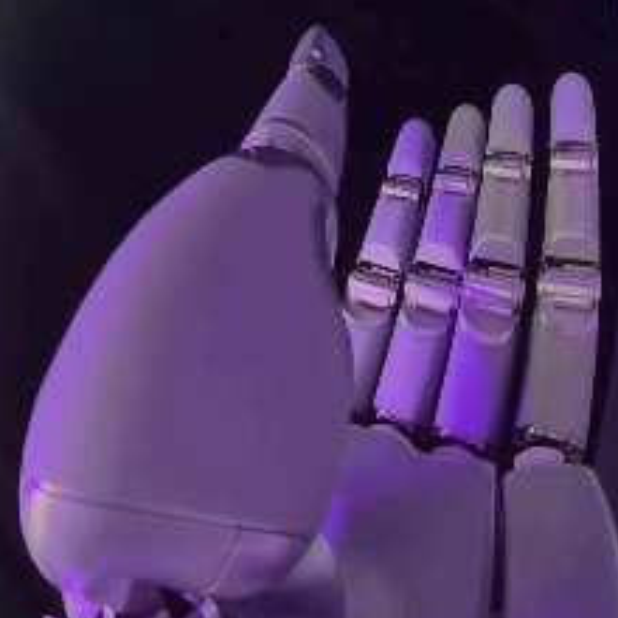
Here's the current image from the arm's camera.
Prompt: Determine the distance from the spot at (15, 125) to the spot at (26, 54). Answer in inches. Round it.
Response: I get 6 inches.

Prompt: Depth estimate for the spot at (15, 125), please. Answer in inches. Round it.
Response: The spot at (15, 125) sits about 27 inches away.

Prompt: Compute the depth of the spot at (26, 54) in camera coordinates. Answer in inches. Round it.
Response: 27 inches from the camera.

